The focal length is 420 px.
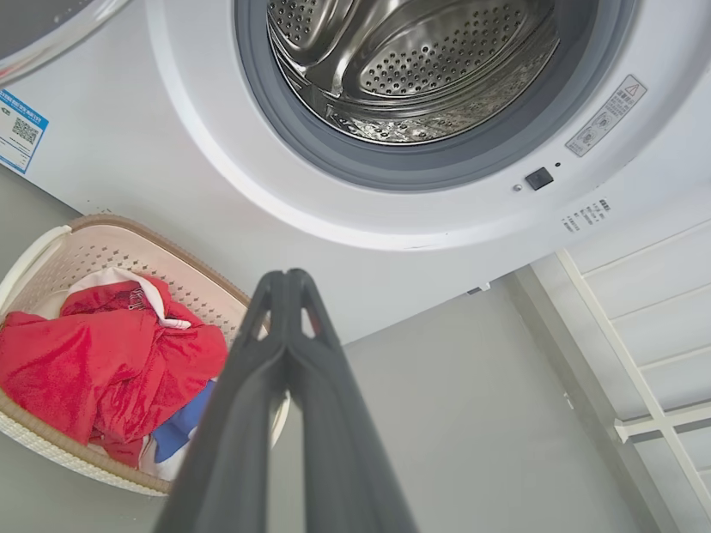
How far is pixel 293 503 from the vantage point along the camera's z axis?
604 millimetres

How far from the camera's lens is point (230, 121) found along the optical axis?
0.44 metres

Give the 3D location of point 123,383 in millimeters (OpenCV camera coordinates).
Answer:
(-240, 122, 414)

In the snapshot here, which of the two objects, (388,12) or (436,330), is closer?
(388,12)

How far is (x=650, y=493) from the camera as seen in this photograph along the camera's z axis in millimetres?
1813

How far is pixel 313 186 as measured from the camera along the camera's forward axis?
0.50 meters

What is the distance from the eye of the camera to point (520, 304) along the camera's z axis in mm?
1796

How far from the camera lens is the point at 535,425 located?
4.565 feet

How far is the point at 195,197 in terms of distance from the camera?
49.8 cm

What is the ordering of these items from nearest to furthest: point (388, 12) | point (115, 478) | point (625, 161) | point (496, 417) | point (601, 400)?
1. point (115, 478)
2. point (625, 161)
3. point (388, 12)
4. point (496, 417)
5. point (601, 400)

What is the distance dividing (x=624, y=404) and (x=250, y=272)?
188.8cm

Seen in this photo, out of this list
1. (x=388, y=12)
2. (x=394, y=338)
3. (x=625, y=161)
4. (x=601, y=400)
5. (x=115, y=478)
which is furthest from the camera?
(x=601, y=400)

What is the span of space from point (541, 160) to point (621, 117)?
0.257 feet

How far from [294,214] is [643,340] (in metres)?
1.80

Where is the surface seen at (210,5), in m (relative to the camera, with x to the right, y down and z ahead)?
(-0.131, -0.238, 0.361)

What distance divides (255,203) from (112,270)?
19.4 cm

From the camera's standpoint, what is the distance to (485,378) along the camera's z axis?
128.6 cm

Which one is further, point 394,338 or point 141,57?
point 394,338

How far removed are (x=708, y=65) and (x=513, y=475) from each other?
3.480 feet

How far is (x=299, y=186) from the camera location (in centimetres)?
50.0

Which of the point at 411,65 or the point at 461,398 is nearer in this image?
the point at 411,65

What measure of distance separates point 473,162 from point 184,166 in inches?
12.82

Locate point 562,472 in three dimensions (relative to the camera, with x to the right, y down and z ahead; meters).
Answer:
(0.635, 0.636, 1.382)
